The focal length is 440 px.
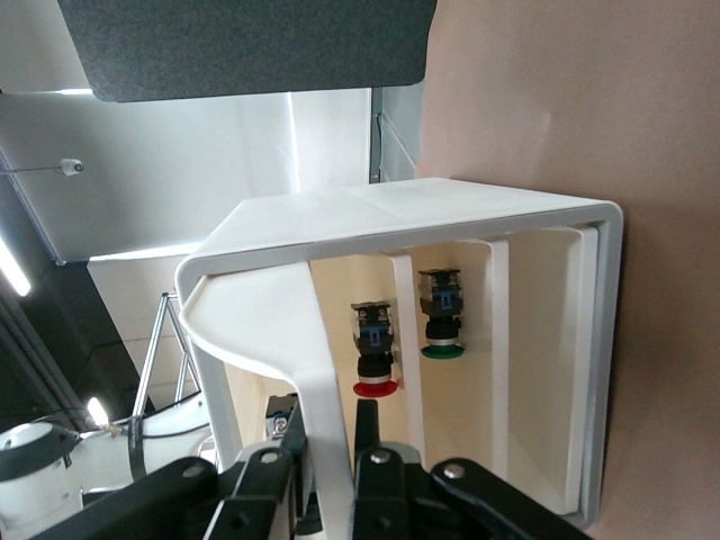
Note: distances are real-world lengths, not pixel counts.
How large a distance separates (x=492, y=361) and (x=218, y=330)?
0.693 ft

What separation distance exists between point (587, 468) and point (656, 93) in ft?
0.923

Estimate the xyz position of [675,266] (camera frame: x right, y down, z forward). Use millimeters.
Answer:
(192, -5, 265)

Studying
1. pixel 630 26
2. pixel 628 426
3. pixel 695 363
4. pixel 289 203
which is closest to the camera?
pixel 695 363

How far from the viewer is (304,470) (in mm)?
132

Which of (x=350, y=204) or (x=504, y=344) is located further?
(x=350, y=204)

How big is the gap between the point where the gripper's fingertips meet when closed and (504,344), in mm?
185

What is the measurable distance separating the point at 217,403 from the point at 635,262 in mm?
296

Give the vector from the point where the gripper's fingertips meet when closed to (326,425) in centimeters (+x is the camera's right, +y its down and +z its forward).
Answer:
(-0.1, -1.5, -2.9)

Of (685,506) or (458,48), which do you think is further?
(458,48)

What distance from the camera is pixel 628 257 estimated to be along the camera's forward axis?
0.303 m

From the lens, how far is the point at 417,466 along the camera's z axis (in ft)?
0.405

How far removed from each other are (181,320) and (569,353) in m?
0.283

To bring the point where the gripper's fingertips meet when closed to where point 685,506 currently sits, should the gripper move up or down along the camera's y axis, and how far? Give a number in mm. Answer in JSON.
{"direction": "down", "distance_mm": 87}

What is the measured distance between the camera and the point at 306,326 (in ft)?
0.566

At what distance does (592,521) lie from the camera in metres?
0.365

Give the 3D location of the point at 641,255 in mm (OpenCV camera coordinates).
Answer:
(187, -13, 290)

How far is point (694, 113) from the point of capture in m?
0.242

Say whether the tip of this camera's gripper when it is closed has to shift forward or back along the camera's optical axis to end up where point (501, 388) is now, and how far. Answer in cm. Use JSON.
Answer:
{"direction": "forward", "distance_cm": 15.9}

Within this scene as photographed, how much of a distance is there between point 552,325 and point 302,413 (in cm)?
27.5

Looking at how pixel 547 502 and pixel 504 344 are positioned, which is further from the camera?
pixel 547 502

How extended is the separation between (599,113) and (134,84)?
276.1 cm

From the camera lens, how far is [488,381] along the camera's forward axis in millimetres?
333

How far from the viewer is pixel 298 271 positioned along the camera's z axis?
0.810 ft

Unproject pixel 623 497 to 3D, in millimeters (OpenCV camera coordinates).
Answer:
(202, 173, 335)

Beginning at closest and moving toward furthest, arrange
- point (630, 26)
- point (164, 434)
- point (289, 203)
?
point (630, 26)
point (289, 203)
point (164, 434)

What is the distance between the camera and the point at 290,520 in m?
0.117
